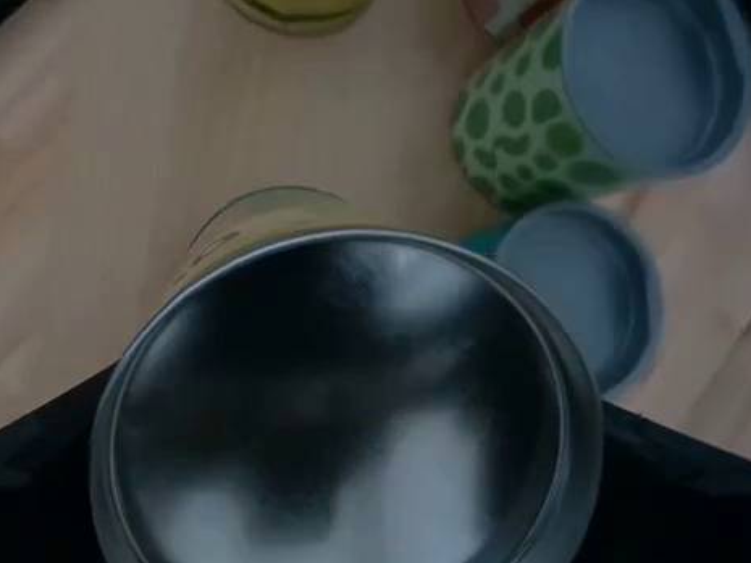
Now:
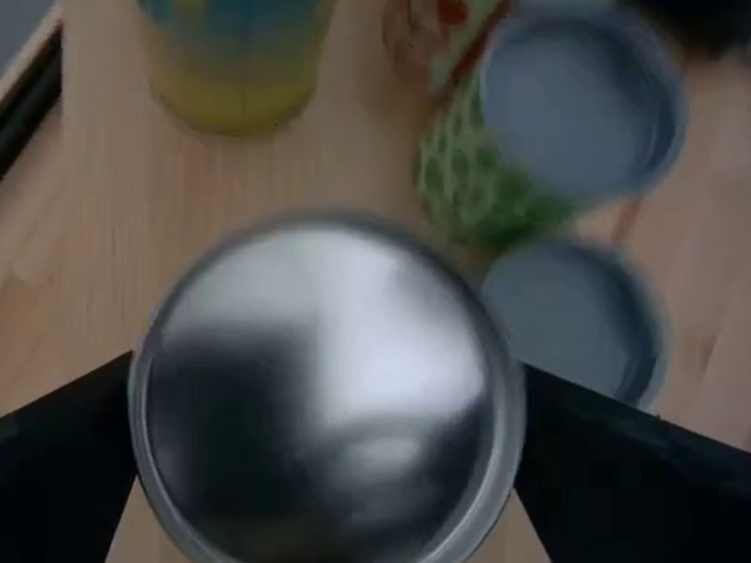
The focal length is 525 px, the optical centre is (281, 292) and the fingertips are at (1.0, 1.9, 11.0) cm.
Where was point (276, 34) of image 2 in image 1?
out of view
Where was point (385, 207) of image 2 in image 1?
[418, 144]
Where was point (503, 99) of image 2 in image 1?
[581, 45]
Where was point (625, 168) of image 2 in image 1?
[672, 154]
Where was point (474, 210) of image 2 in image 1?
[513, 160]
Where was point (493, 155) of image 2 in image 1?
[560, 102]
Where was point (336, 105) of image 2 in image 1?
[392, 23]
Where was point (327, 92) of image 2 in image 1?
[383, 6]
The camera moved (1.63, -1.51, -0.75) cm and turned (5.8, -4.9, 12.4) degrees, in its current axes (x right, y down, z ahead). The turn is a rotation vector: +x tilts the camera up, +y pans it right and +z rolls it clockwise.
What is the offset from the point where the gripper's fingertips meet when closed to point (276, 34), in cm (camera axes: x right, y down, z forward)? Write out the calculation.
Match in image 1: out of view, so can't triangulate
Depth by eye ≈ 14.6 cm
Right of the camera = (x - centre x) × depth / focal length = (276 - 281) × 14.6 / 525 = -0.1 cm
Down from the camera = (y - centre y) × depth / focal length = (34 - 292) × 14.6 / 525 = -7.2 cm
Offset = (right, down, depth) - fingertips = (-0.1, -7.2, 14.6) - (1.0, 1.9, 11.0) = (-1.1, -9.1, 3.6) cm
Between the fingers? no
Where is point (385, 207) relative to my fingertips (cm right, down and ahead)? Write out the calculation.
Match in image 1: (418, 144)
Lens distortion: small
With the camera's turn undone = (418, 144) rotated by (-5.8, 4.9, -12.4) degrees = (433, 166)
Shift in x = 433 - 385 = 48 px
Pixels from centre = 433 - 281 = 152 px
Depth = (focal length × move right - pixels from centre × move ahead) / shift = (525 × 1.63 - 152 × (-0.75)) / 48 = (855.75 - (-114)) / 48 = 969.75 / 48 = 20.2 cm
Right of the camera = (x - centre x) × depth / focal length = (385 - 281) × 20.2 / 525 = 4.0 cm
Down from the camera = (y - centre y) × depth / focal length = (207 - 292) × 20.2 / 525 = -3.3 cm
Offset = (right, down, depth) - fingertips = (4.0, -3.3, 20.2) - (1.0, 1.9, 11.0) = (3.0, -5.2, 9.2) cm
Between the fingers? no
